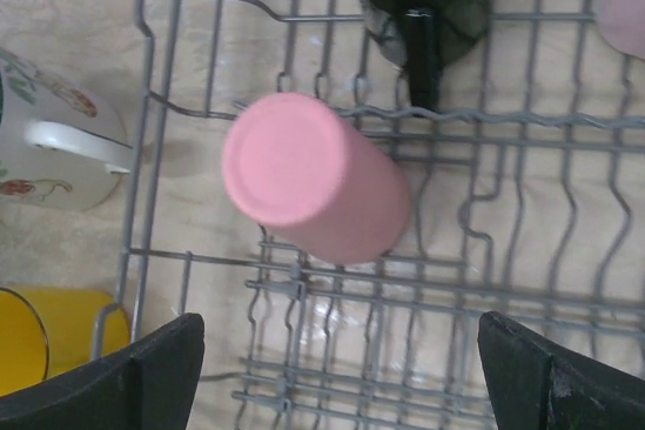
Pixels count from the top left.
Input: If the jaws kept going straight ahead, would they pass within 38 mm of the pink mug near (303, 173)? Format: JSON
Output: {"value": true}
Input: After going 100 mm forward, am I still short of the green-inside white mug near (42, 141)? Format: JSON
Output: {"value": true}
Input: how far is the hand from the black mug near (423, 27) at the finger tips
Use mm. Format: JSON
Output: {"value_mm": 184}
Input: Would you say the dish rack near (575, 168) is less than 500 mm from the gripper's fingertips? Format: JSON
Output: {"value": true}
Input: You're trying to reach the green-inside white mug near (42, 141). Move left or right? Format: JSON
Output: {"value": "left"}
Input: Still short of the pink mug near (303, 173) after the jaws advance 100 mm straight ahead? Format: JSON
Output: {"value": false}
